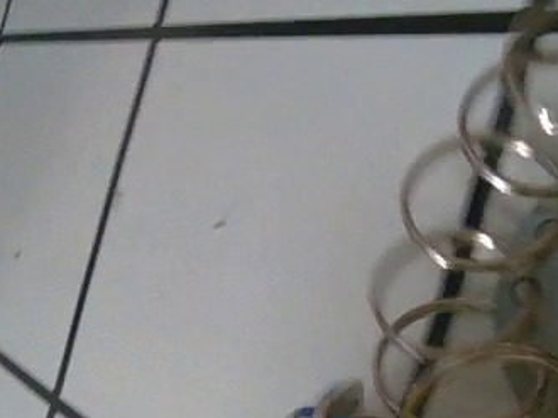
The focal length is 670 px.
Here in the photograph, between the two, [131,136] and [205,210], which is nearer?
[205,210]

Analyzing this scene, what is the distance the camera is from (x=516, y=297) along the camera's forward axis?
0.098 metres

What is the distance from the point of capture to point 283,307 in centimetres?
12.6

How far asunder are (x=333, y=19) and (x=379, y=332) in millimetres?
63

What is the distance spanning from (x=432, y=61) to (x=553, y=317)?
0.048 metres

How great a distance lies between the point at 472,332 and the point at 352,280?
2.4 cm

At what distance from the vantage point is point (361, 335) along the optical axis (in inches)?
4.45

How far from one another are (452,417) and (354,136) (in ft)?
0.173

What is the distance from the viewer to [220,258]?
0.140 metres

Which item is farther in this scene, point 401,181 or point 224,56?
point 224,56

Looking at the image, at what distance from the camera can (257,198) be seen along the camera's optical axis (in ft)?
0.451

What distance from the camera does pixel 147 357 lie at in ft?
0.487

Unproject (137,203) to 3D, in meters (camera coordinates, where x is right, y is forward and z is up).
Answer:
(-0.035, 0.165, 0.001)

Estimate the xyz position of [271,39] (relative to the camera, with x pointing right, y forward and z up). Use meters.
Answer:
(-0.002, 0.147, 0.036)

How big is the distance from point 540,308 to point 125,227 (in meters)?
0.104

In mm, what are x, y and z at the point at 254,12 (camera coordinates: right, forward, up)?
(-6, 153, 43)

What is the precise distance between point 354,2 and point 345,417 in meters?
0.078

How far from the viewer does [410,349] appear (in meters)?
0.106

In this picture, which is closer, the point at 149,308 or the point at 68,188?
the point at 149,308

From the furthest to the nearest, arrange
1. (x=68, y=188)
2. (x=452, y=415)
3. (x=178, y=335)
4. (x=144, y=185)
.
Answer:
(x=68, y=188)
(x=144, y=185)
(x=178, y=335)
(x=452, y=415)

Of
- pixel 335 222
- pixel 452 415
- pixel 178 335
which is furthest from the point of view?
pixel 178 335

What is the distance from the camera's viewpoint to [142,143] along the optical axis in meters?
0.169

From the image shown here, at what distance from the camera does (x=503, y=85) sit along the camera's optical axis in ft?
0.355
